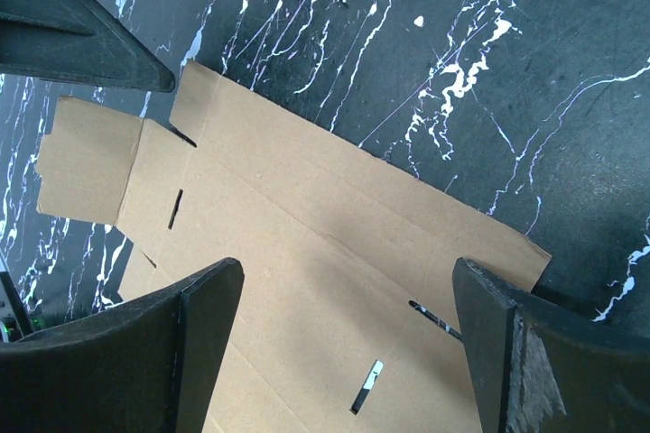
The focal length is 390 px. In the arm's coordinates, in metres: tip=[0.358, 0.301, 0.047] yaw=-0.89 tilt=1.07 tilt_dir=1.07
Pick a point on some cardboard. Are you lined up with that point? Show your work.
Cardboard: at (347, 238)
Spot straight below the gripper: (385, 264)
Gap right in the picture ≈ -0.020 m
Gap up in the picture ≈ 0.011 m
Picture right, in the arm's axes = (cos(yaw), sin(yaw)) = (cos(-0.89), sin(-0.89)) = (0.629, -0.777)
Picture up, in the arm's axes = (-sin(yaw), cos(yaw)) = (0.777, 0.629)
Move = gap right × picture right + gap up × picture up = -0.020 × (0.629, -0.777) + 0.011 × (0.777, 0.629) = (-0.004, 0.022) m
Goal = tip + move = (0.358, 0.301) + (-0.004, 0.022) = (0.354, 0.323) m
Length of the move = √((-0.004)² + 0.022²) = 0.022 m
Lined up (within 0.02 m)? 0.022 ≥ 0.02, so no
